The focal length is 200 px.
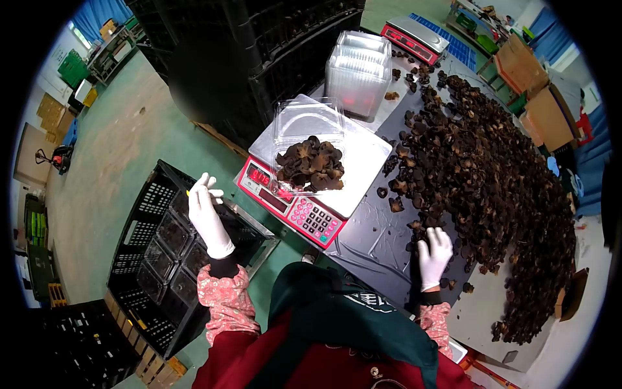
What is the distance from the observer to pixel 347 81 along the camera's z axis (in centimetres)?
46.1

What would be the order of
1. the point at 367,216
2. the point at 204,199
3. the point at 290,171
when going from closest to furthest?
the point at 204,199, the point at 290,171, the point at 367,216

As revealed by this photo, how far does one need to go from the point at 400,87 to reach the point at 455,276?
71.4 centimetres

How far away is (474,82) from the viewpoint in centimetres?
63.4

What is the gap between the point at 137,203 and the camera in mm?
460

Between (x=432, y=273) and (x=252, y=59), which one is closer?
(x=252, y=59)

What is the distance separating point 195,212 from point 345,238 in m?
0.38

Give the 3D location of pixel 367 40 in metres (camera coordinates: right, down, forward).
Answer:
(0.180, -0.552, 0.488)

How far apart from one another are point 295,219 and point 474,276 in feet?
2.12

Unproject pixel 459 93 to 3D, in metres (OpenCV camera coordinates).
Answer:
(0.675, -0.513, 0.630)

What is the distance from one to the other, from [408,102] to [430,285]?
615 mm

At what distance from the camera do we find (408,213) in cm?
53.5

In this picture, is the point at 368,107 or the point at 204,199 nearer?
the point at 204,199

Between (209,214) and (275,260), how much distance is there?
3.398ft

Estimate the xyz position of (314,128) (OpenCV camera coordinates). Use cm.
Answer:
(0.1, -18.4, 46.4)

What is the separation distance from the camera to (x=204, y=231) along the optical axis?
0.30m

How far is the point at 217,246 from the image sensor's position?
30.7 centimetres

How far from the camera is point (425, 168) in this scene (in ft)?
1.73

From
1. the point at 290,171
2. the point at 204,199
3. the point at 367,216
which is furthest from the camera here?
the point at 367,216

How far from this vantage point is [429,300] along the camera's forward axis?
0.48 meters

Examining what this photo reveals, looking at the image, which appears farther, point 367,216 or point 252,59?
point 367,216

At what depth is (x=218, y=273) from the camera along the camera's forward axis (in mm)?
309

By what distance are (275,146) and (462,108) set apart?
0.77 metres
